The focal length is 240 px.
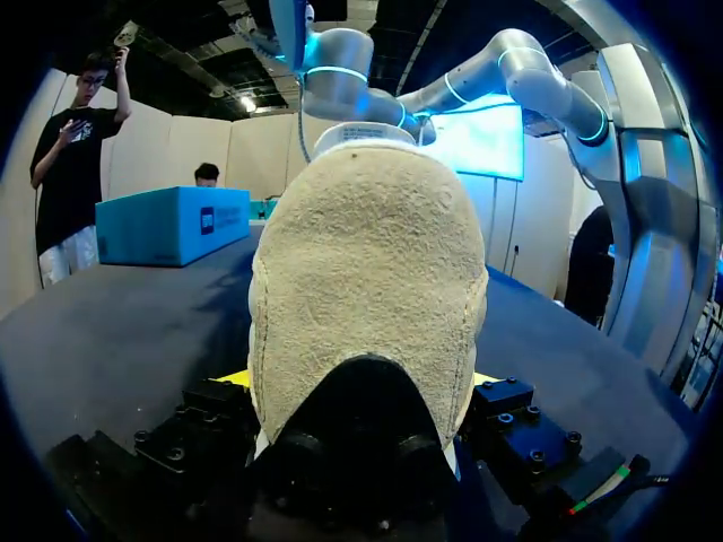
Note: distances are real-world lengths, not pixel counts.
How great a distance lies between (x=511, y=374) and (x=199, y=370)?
9.12 inches

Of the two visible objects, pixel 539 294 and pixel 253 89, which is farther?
pixel 253 89

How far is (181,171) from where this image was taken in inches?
70.08

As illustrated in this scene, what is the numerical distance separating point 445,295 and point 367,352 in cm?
3.0

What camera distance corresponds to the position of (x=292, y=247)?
69 mm

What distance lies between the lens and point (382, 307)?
0.069 meters

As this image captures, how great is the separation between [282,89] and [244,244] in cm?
517.1

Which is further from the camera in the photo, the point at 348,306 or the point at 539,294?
the point at 539,294

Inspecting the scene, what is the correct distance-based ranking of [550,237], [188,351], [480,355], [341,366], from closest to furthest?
[341,366] < [188,351] < [480,355] < [550,237]

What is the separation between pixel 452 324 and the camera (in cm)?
7.2

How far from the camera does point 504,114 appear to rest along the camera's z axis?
113.0cm

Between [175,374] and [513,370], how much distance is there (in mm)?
254

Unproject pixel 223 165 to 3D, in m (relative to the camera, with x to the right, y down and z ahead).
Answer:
(-1.601, -1.308, 2.258)

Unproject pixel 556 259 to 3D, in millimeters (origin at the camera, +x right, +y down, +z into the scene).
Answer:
(2253, -200, 2041)

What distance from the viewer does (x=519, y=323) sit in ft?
0.777

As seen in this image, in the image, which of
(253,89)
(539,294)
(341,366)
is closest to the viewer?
(341,366)

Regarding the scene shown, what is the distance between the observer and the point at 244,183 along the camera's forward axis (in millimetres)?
2346

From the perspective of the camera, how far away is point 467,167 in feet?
4.624

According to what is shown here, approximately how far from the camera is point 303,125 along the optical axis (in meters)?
2.076

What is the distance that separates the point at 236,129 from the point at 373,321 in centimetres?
312.0

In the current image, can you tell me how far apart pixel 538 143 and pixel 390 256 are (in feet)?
9.575

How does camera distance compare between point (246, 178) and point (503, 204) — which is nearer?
point (503, 204)

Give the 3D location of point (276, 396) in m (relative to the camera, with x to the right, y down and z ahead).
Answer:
(-0.027, 0.039, 0.068)
